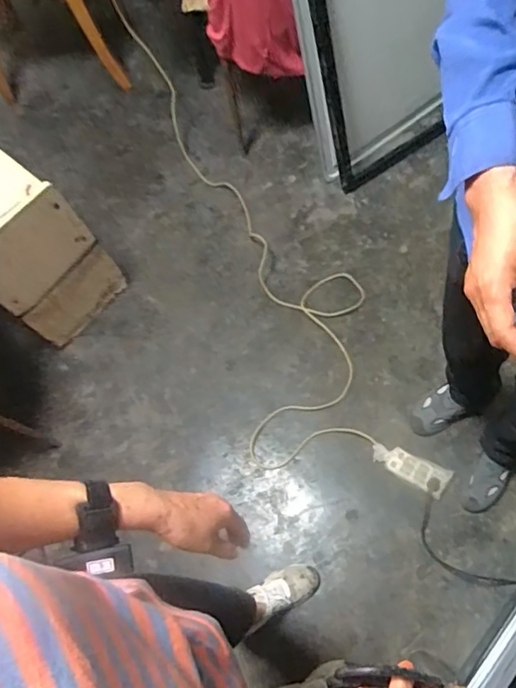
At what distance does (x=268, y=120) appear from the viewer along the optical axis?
202.2 centimetres

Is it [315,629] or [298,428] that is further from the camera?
[298,428]

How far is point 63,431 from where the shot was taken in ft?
5.394

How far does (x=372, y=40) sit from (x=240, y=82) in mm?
497

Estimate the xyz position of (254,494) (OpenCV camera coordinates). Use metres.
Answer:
(0.006, 0.434, 1.494)

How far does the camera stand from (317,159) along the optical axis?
1.857m

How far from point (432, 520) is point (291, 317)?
0.726 metres

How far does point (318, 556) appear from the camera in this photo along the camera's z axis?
1.370 meters

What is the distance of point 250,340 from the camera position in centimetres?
168.0

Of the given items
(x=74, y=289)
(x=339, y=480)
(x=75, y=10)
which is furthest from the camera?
(x=75, y=10)

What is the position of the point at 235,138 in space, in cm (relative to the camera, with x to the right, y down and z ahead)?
(-3.9, -67.3, 208.0)

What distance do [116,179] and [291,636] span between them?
1.554 m

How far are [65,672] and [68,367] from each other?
1527mm

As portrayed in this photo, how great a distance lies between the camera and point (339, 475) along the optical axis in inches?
57.60

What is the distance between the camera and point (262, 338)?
65.87 inches

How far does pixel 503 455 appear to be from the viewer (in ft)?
4.236

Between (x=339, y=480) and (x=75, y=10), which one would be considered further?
(x=75, y=10)

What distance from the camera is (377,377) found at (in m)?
1.565

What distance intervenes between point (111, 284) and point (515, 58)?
1.440 metres

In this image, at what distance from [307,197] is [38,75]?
40.18 inches

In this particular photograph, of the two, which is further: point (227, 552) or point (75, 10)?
point (75, 10)

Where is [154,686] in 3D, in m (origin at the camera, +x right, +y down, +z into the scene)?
(-0.067, 0.232, 0.349)

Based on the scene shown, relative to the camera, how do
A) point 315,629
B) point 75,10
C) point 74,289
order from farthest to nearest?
1. point 75,10
2. point 74,289
3. point 315,629
